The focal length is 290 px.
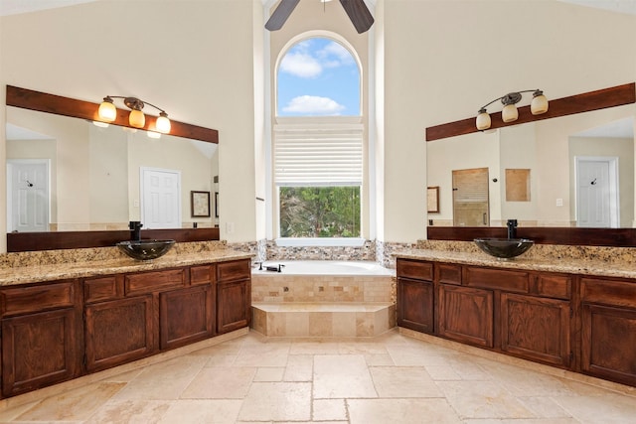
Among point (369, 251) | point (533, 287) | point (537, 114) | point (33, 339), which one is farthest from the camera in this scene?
point (369, 251)

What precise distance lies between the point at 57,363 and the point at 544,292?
3.60 meters

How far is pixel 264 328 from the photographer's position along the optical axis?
2951mm

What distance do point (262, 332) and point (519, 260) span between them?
253cm

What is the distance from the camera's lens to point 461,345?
8.62 ft

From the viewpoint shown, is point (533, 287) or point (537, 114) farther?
point (537, 114)

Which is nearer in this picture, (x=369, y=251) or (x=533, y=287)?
(x=533, y=287)

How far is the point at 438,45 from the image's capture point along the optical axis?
337 cm

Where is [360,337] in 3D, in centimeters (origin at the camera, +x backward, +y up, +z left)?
(-289, -127, -43)

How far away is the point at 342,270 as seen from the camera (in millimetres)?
3453

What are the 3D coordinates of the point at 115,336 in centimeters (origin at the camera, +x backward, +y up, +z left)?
(-224, -97, 159)

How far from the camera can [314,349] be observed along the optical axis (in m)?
2.67

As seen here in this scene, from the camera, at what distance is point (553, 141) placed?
2.70m

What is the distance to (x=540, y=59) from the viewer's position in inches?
110

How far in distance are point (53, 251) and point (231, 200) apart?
170 centimetres

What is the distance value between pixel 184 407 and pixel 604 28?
4.49 m

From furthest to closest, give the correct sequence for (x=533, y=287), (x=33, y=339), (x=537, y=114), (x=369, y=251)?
(x=369, y=251), (x=537, y=114), (x=533, y=287), (x=33, y=339)

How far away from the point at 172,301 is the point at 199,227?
991 millimetres

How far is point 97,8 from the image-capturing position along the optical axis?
271cm

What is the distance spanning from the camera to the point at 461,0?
10.6 feet

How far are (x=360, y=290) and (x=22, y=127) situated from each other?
3.41 meters

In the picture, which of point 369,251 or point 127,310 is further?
point 369,251

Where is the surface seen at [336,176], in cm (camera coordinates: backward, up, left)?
(-426, 53, -27)
